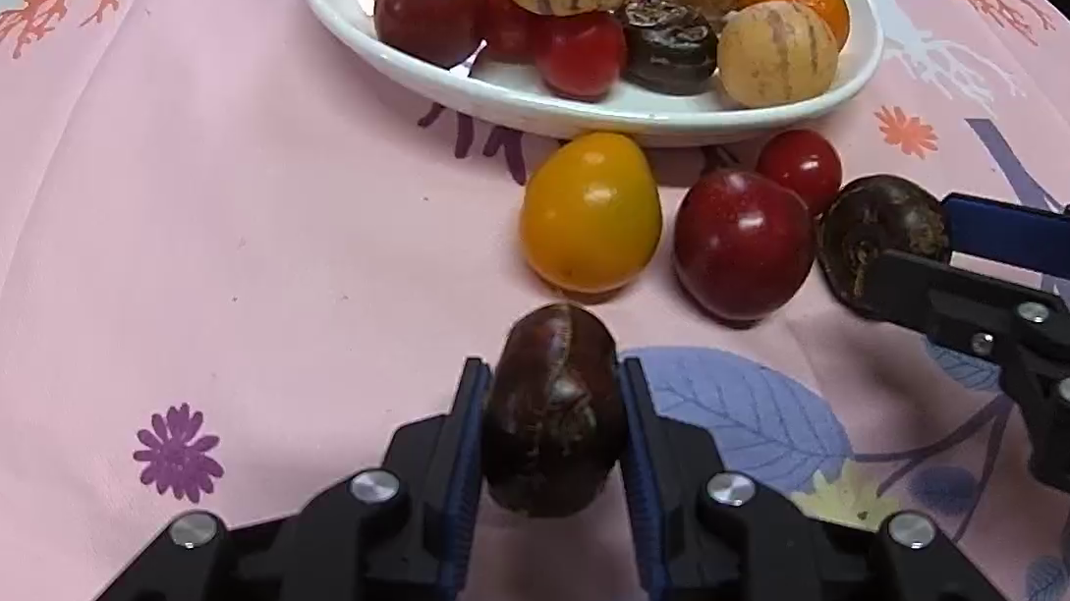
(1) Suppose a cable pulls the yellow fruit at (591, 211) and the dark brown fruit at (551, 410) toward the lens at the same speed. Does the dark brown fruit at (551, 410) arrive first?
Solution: yes
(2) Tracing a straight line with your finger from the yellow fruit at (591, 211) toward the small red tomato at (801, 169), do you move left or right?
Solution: right
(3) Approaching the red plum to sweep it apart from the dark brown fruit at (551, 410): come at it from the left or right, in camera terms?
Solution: left
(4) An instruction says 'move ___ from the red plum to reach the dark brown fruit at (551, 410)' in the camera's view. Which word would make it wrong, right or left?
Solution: right
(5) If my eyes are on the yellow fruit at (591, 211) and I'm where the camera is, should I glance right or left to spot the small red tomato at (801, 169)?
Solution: right
